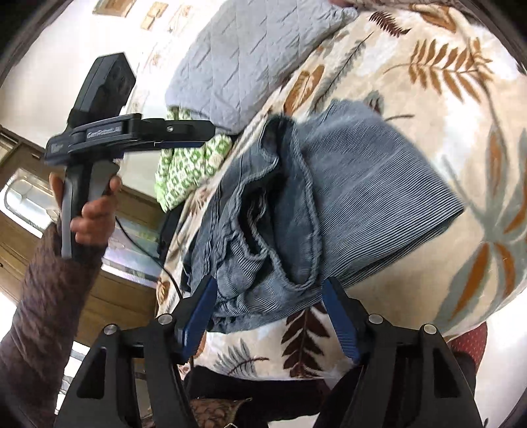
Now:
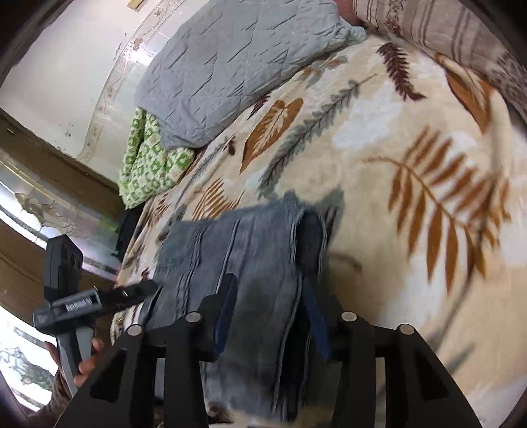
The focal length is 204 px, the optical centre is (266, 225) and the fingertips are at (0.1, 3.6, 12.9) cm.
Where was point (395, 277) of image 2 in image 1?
[438, 107]
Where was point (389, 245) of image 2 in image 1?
[423, 95]
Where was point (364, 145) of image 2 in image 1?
[380, 66]
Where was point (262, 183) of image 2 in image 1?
[309, 113]
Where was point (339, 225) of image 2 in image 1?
[384, 105]
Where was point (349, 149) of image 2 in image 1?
[371, 72]
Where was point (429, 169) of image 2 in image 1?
[428, 58]
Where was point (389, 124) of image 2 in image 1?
[393, 50]
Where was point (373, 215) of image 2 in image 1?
[404, 89]
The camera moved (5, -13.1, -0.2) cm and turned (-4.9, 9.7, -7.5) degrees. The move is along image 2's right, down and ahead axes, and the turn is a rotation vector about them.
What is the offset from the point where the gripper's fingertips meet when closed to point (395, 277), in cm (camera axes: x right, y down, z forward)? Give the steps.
In image 1: (438, 107)
Lens distortion: too large to triangulate
Depth ≈ 12.4 cm
Right of the camera ≈ 9.4 cm
Down from the camera ≈ 3.8 cm
From the fingertips = (right, down, depth) - fingertips = (9.4, 3.8, 12.4) - (0.1, 3.6, 12.9) = (9.3, 0.2, -0.5) cm
If I closed now, would that point be between the fingertips? no
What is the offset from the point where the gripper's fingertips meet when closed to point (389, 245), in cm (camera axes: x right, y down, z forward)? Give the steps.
In image 1: (423, 95)
Lens distortion: too large to triangulate
Depth ≈ 13.8 cm
Right of the camera ≈ 9.6 cm
Down from the camera ≈ 1.5 cm
From the fingertips = (right, down, depth) - fingertips = (9.6, 1.5, 13.8) - (0.1, 3.6, 12.9) = (9.5, -2.1, 0.9) cm
If I closed now, would that point be between the fingertips? no
